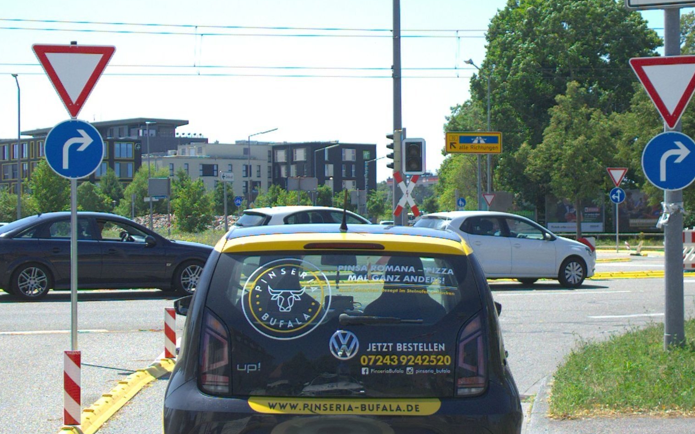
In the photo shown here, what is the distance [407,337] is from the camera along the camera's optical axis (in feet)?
21.5

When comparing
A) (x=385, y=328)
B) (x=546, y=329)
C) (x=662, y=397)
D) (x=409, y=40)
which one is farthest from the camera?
(x=409, y=40)

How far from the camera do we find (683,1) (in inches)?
634

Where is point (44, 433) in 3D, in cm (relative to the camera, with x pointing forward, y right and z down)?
(1096, -211, 150)

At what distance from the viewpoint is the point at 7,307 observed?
23932 mm

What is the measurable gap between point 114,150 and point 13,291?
12.0 metres

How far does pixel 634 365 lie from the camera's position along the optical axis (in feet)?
46.7

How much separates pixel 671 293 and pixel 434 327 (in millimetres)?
22730

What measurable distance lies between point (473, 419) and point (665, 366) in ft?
27.5

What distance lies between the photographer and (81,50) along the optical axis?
16040mm

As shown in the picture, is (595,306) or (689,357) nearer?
(689,357)

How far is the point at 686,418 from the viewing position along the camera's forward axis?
12.0 meters

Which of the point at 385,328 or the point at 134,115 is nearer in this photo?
the point at 385,328

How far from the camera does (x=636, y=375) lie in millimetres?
13665

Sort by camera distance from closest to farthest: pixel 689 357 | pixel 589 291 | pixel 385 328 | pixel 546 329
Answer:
pixel 385 328 < pixel 689 357 < pixel 546 329 < pixel 589 291

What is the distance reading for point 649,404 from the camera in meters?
12.4

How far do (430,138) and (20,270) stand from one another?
63.3ft

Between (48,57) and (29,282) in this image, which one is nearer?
(48,57)

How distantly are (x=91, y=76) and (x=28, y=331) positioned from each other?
16.5 feet

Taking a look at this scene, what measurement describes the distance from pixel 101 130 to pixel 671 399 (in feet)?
21.7

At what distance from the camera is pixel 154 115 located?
52.7ft

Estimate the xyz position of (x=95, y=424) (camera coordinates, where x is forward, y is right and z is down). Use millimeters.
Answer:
(11207, -1793, 1466)

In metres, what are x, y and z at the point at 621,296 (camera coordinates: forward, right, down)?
(27.21, 4.73, 1.37)
